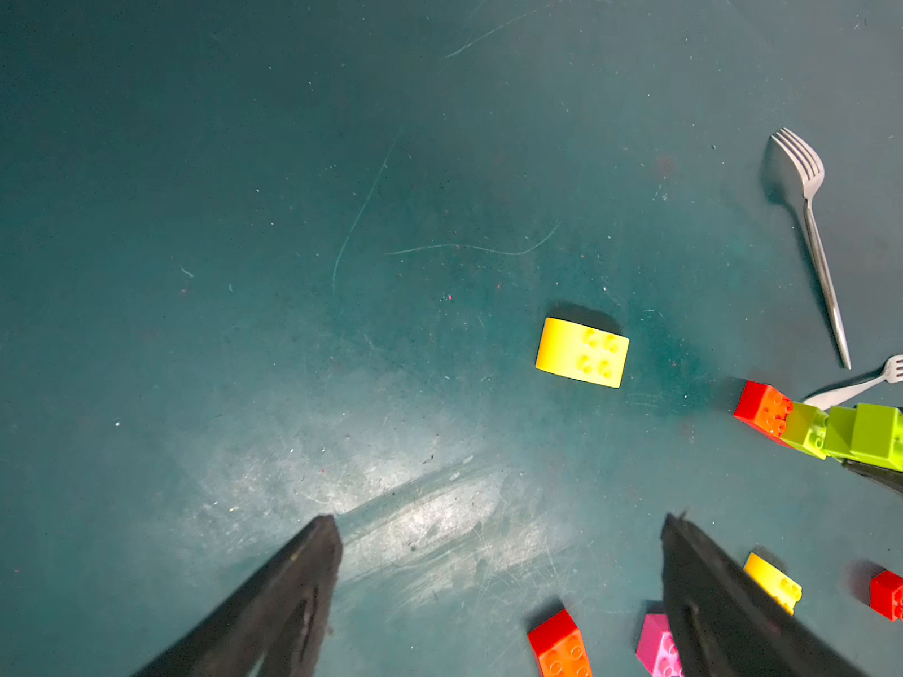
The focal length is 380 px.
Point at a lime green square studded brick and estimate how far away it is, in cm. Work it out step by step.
Location: (872, 433)
Endpoints: (868, 463), (879, 405)
Size in pixels = sqrt((879 - 868)^2 + (463 - 405)^2) = 59 px
Real size: about 3.5 cm
Depth = focal length * real size / size in pixels = 380 * 3.5 / 59 = 22.5 cm
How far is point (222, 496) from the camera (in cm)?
19.0
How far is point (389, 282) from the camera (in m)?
0.21
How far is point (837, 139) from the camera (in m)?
0.34
